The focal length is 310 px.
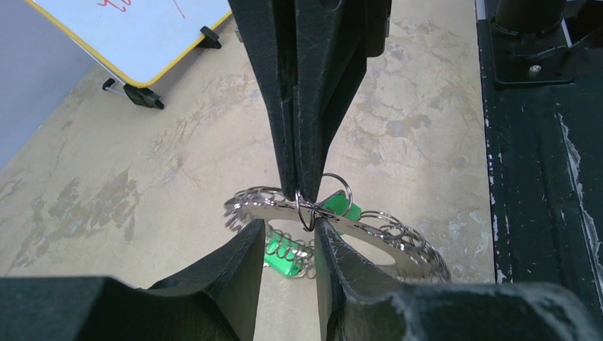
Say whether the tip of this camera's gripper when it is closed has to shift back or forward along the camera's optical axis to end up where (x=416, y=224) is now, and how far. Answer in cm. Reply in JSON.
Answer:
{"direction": "forward", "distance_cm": 12.2}

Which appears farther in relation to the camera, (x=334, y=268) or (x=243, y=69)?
(x=243, y=69)

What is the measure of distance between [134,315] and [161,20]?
0.54 meters

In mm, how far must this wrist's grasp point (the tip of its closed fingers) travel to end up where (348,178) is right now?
175

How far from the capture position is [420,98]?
0.35 meters

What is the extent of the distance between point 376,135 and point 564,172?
168 millimetres

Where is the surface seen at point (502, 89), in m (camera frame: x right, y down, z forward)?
(0.209, -0.089, 0.321)

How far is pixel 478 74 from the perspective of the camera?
1.136 ft

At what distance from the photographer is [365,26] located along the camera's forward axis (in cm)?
13.1

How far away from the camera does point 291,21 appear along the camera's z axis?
10.8cm

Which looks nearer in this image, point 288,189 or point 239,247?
point 239,247

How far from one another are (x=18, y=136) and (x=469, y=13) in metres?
0.76

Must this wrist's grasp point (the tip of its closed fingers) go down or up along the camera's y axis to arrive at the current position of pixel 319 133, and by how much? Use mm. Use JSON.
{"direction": "up", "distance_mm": 41}

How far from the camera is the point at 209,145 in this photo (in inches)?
15.52

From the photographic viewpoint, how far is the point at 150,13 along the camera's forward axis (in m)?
0.46

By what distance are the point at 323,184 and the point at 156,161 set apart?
0.24 metres

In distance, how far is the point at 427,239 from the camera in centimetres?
26.1

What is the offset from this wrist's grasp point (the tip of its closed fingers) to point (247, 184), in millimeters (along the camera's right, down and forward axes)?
(-58, -13, 196)

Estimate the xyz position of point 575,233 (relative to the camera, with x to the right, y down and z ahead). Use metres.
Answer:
(0.204, 0.045, 0.229)

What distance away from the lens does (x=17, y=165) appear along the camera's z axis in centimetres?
48.7

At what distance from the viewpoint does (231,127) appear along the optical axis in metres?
0.40

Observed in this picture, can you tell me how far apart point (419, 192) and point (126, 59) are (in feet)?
1.39

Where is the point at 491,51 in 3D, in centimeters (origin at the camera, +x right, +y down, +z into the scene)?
(21.5, -14.2, 35.2)

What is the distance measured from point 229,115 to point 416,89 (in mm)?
243

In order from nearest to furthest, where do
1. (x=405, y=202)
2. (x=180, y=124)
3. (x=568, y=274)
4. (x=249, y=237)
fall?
(x=249, y=237) < (x=568, y=274) < (x=405, y=202) < (x=180, y=124)

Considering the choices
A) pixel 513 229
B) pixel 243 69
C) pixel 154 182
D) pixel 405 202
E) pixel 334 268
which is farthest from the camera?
pixel 243 69

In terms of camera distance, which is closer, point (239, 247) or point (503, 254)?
point (239, 247)
